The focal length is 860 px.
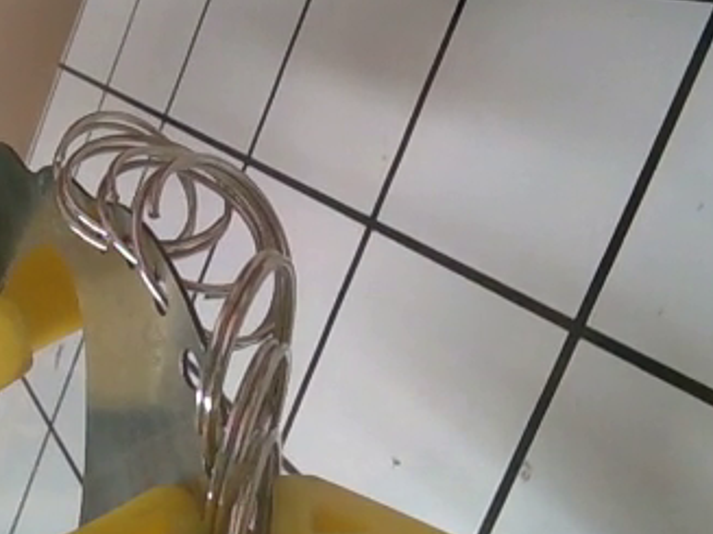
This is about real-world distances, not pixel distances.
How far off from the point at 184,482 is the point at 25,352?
0.078m

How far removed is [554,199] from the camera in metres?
0.277

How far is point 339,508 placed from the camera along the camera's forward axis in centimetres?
8.4

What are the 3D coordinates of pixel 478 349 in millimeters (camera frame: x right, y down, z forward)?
(38, 26, 286)

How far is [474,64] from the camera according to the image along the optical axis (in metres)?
0.313

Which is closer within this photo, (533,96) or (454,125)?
(533,96)

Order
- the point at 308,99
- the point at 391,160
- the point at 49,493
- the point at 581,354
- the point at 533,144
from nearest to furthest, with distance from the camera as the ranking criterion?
the point at 581,354 → the point at 533,144 → the point at 391,160 → the point at 308,99 → the point at 49,493

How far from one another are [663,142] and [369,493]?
0.491 feet

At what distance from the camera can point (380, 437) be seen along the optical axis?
1.015ft

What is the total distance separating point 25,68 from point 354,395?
1.649 feet

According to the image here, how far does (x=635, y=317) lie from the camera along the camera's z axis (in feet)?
0.819

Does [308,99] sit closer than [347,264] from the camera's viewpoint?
No

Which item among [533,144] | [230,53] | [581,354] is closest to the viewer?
[581,354]

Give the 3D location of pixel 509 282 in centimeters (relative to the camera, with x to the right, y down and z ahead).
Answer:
(4.7, 0.4, 28.3)

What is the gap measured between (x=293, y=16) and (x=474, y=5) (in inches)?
4.56

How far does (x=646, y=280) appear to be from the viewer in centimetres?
25.0

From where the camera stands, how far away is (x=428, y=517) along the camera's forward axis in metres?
0.287

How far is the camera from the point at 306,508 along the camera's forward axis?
0.084m

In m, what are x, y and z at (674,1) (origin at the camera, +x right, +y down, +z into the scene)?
(0.091, -0.077, 0.260)

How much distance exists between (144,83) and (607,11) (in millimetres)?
316

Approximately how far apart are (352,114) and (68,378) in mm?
259

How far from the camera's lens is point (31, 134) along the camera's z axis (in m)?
0.651

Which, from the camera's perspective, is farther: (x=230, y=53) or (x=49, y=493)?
(x=49, y=493)
